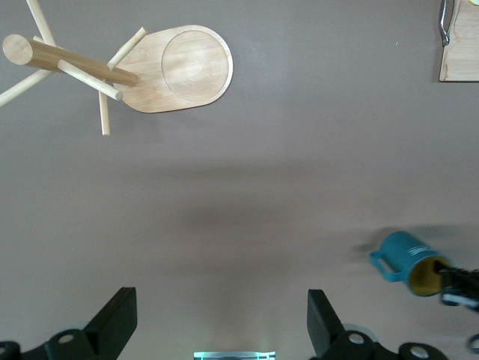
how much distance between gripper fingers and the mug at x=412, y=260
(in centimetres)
Close to 44.0cm.
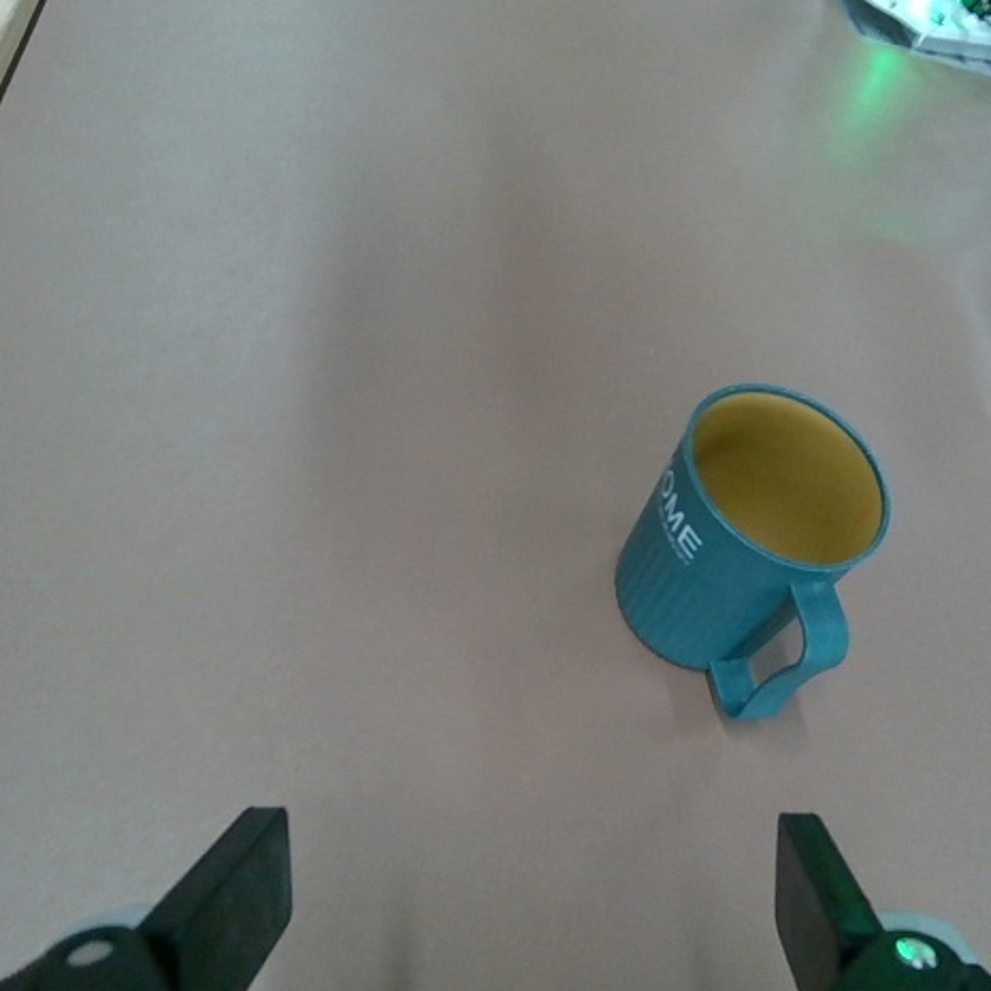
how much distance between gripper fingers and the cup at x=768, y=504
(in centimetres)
Close to 21.2cm.
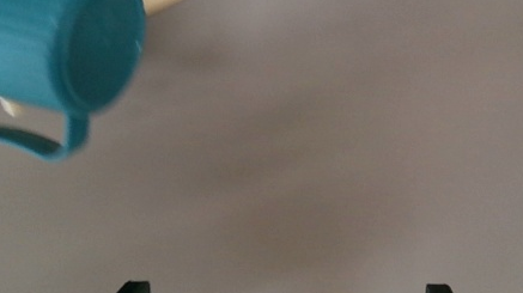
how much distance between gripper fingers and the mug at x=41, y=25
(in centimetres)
Close to 15.1cm.
